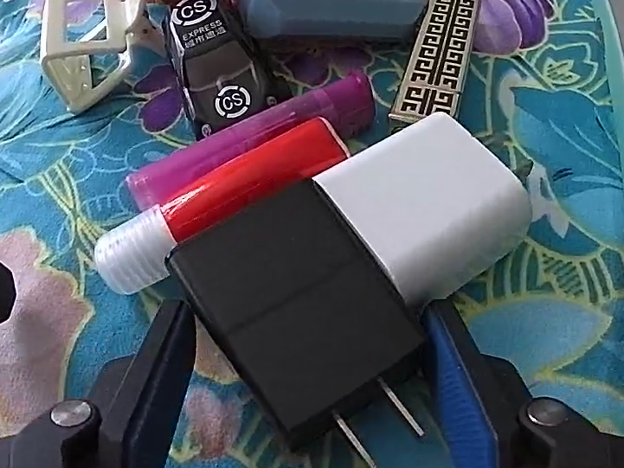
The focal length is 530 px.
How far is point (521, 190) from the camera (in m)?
0.122
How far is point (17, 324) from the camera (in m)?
0.141
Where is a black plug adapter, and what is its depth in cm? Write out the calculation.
Position in the image: (287, 290)
Opposite edges: (243, 378), (388, 277)
Size in pixels = √((388 - 243)² + (378 - 277)²) = 177 px
Physical size ≈ 3.8 cm
Distance = focal length · physical size / size in pixels = 530 · 3.8 / 177 = 11.4 cm
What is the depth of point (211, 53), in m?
0.173
